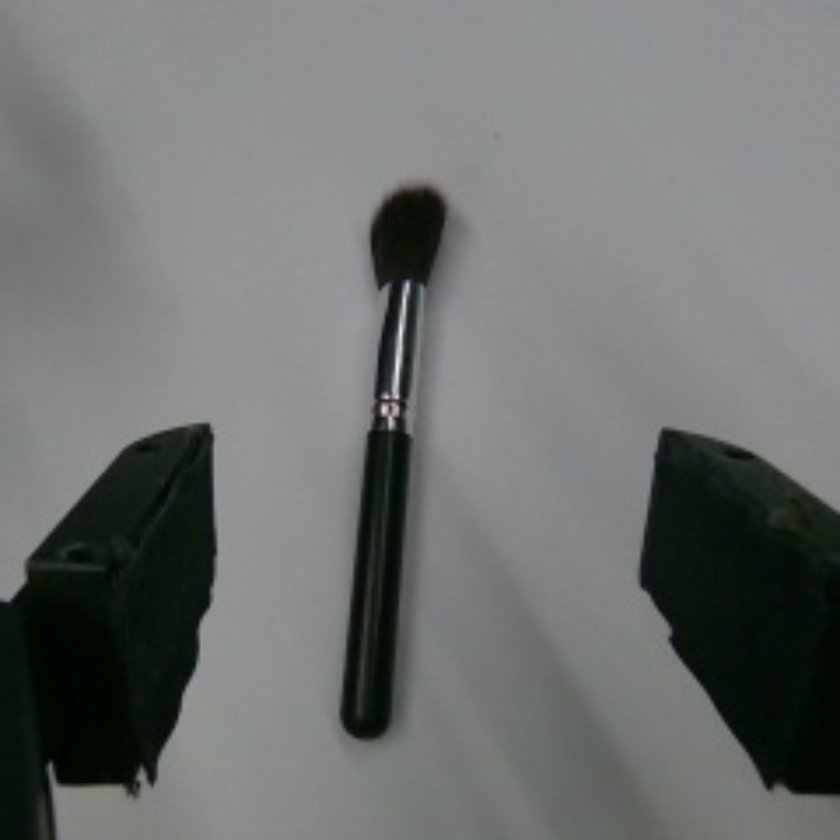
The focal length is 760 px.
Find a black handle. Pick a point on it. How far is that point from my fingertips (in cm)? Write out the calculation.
Where the fingertips would meet: at (416, 464), depth ~ 11.2 cm
Black handle: at (386, 470), depth ~ 19.5 cm
Ahead = object depth - fingertip depth = 19.5 - 11.2 = 8.3 cm
Right of the fingertips ~ -0.1 cm
Down from the fingertips ~ 0.7 cm
Total distance = sqrt(ahead**2 + right**2 + down**2) = sqrt(8.3**2 + (-0.1)**2 + 0.7**2) = 8.3 cm
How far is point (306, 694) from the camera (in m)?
0.18
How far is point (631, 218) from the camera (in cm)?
23.3
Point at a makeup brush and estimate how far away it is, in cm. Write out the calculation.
Pixel: (411, 215)
Edges: (374, 738), (410, 186)
Span in pixels = sqrt((410 - 374)**2 + (738 - 186)**2) = 553 px
Physical span ~ 15.1 cm
Distance = focal length * physical span / span in pixels = 760 * 15.1 / 553 = 20.8 cm
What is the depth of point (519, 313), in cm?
22.2
